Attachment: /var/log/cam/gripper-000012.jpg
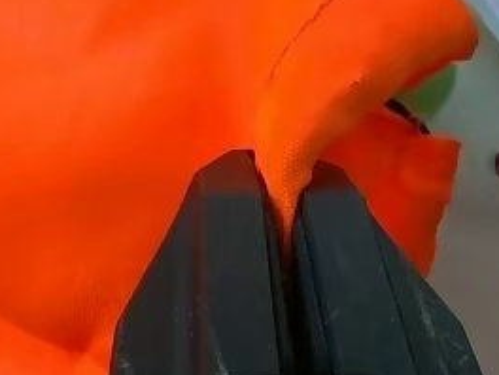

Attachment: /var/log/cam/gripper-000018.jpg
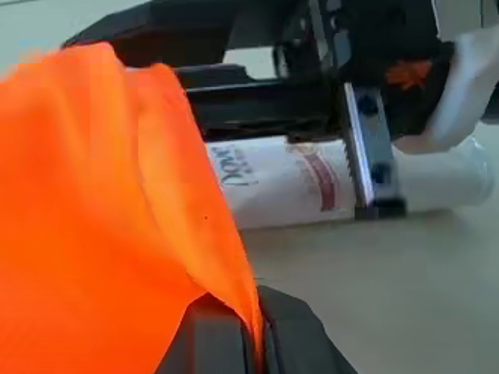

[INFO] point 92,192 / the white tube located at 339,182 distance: 144 millimeters.
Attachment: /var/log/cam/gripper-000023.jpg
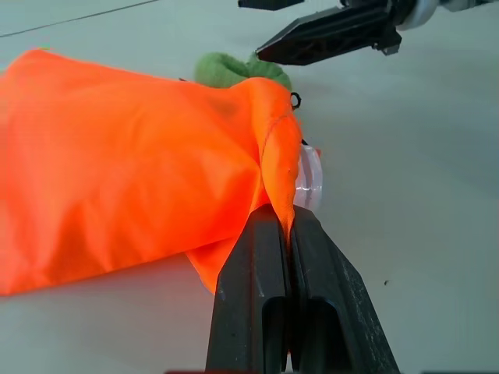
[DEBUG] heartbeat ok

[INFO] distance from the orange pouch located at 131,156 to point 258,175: 54 millimeters.
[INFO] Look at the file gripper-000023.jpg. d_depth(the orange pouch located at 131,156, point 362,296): 58 millimeters.
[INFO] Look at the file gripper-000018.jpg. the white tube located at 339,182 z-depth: 249 millimeters.
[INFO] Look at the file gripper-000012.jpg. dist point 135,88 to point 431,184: 58 millimeters.
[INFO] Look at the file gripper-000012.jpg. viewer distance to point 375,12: 96 millimeters.
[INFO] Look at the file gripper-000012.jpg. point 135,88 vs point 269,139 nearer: Point 269,139.
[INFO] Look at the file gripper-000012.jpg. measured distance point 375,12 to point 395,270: 38 millimeters.
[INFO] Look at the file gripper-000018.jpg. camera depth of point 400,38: 174 millimeters.
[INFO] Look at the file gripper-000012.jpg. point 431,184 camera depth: 142 millimeters.
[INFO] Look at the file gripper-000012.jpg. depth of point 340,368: 64 millimeters.
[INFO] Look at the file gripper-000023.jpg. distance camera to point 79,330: 114 millimeters.
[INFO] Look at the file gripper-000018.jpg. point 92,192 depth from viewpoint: 123 millimeters.
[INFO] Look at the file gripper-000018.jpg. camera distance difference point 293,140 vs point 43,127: 68 millimeters.
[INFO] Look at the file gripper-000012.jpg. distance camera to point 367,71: 90 millimeters.
